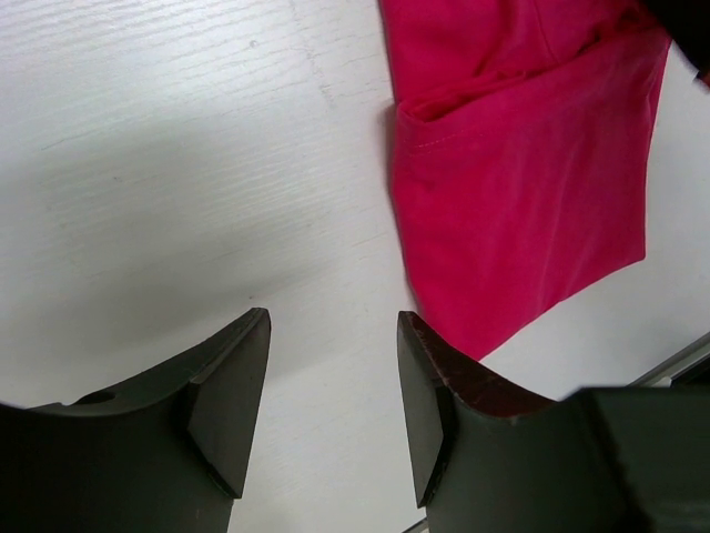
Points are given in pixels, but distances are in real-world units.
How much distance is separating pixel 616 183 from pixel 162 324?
319 mm

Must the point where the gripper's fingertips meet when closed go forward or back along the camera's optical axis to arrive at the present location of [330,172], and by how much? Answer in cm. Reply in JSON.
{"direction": "forward", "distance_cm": 7.8}

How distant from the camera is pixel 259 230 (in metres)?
0.224

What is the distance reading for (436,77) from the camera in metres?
0.225

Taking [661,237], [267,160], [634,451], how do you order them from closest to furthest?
[634,451], [267,160], [661,237]

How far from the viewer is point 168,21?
17.2 centimetres

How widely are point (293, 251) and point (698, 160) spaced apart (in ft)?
1.192

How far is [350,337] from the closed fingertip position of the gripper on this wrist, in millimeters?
132

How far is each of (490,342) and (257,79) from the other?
0.237m

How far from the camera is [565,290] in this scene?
336mm

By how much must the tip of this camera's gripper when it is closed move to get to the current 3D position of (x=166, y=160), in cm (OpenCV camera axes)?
(-7.4, -6.6, 4.3)

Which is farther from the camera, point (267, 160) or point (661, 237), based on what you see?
point (661, 237)

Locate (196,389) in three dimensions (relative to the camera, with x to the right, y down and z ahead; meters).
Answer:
(-0.028, 0.022, 0.082)

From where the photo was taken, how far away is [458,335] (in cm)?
30.5

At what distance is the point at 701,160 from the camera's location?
36.9cm

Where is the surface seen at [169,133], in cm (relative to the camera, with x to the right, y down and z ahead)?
(-7.7, -5.9, 18.8)

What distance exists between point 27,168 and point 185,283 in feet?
0.266

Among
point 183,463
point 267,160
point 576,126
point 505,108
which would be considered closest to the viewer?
point 183,463

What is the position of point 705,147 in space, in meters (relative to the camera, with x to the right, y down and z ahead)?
(0.302, -0.104, 0.364)

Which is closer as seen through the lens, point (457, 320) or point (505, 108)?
point (505, 108)

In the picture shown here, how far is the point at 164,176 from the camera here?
194mm

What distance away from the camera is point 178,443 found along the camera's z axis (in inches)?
2.86

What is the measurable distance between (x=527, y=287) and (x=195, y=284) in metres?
0.227

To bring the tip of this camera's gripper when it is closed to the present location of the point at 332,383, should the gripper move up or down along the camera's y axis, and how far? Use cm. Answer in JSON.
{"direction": "down", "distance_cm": 5.8}

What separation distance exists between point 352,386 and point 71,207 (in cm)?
19.7

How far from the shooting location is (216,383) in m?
0.092
